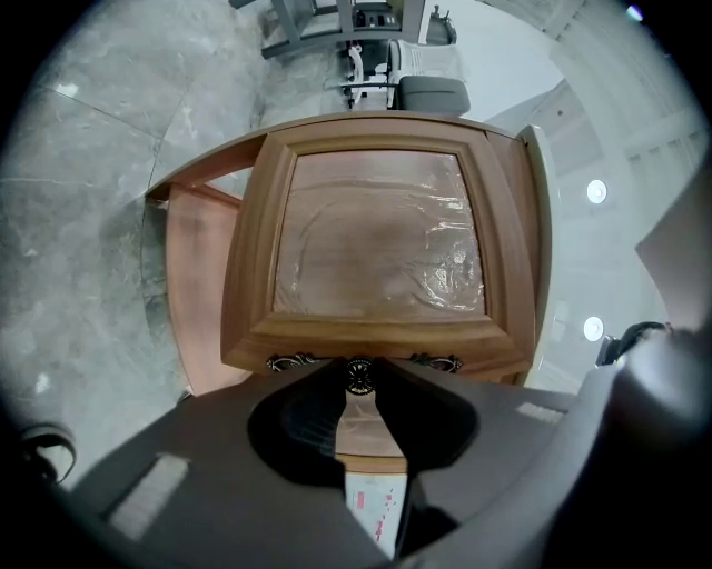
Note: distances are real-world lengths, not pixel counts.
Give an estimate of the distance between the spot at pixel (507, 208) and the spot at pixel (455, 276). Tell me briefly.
Roughly 0.100 meters.

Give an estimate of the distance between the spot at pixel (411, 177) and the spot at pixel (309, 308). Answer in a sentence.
The distance is about 0.151 meters.

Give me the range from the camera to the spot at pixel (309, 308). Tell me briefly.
Approximately 0.129 meters.

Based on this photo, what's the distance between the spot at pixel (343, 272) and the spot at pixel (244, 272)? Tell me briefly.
Around 0.091 meters, point to point.

